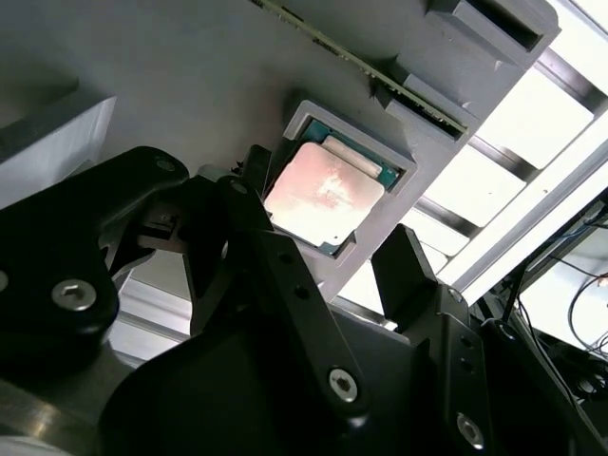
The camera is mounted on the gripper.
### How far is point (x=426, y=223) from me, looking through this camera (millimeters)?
It's 200mm away.

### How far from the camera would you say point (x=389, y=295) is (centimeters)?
Its depth is about 13.5cm.

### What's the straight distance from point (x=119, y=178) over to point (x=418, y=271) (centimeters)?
They're about 9.7cm apart.

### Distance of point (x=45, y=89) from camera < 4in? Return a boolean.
False

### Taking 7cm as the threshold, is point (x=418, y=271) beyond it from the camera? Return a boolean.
True

